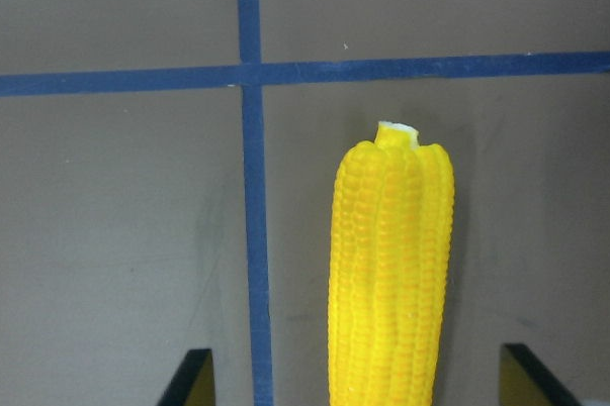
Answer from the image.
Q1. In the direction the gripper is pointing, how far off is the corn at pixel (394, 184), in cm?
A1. 2.4 cm.

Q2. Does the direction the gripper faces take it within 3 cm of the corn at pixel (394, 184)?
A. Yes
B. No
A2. B.

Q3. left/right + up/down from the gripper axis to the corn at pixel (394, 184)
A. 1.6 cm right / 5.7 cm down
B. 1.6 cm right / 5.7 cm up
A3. B.

